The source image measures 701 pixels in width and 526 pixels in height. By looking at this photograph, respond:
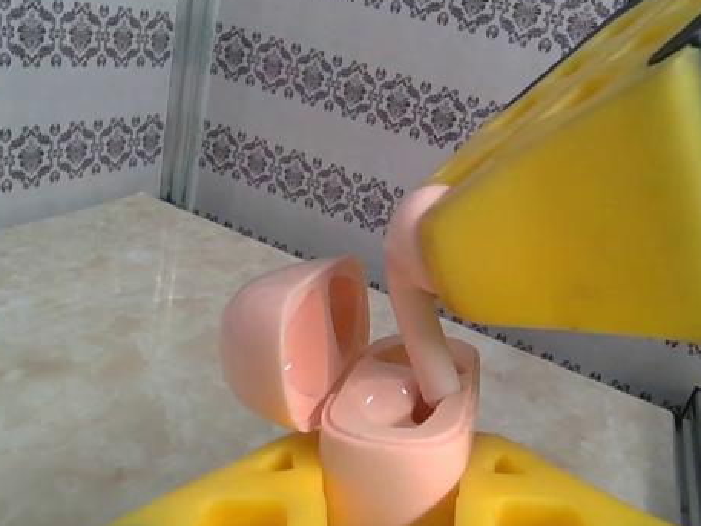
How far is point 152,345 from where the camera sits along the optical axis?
0.531 metres

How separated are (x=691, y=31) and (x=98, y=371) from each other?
0.497m

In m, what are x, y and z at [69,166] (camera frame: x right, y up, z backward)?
(-0.332, 0.115, -0.730)

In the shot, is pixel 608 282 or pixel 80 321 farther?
pixel 80 321

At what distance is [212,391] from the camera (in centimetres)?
49.3

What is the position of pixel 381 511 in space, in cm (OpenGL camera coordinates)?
(0.4, -3.1, -7.5)

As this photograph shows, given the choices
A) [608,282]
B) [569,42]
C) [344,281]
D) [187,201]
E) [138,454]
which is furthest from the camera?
[187,201]

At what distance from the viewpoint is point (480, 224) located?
74 millimetres

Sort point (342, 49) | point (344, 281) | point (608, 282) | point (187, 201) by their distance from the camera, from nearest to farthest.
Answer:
1. point (608, 282)
2. point (344, 281)
3. point (342, 49)
4. point (187, 201)

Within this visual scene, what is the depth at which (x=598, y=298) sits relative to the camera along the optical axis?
2.77 inches

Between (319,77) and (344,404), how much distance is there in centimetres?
72.2

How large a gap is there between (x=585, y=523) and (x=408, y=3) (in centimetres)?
69.7

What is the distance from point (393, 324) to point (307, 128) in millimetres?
294

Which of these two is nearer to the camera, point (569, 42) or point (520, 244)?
point (520, 244)

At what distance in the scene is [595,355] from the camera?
700 millimetres

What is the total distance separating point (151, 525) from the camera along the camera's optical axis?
2.60 inches

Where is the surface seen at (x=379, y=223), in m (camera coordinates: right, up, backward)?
(0.038, 0.052, -0.779)

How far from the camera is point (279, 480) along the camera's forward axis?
0.247ft

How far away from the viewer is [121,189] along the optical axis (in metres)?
0.817

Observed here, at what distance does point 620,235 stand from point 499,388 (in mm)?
540

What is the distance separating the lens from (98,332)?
534mm

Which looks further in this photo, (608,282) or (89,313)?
(89,313)

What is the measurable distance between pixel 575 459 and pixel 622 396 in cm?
14.3
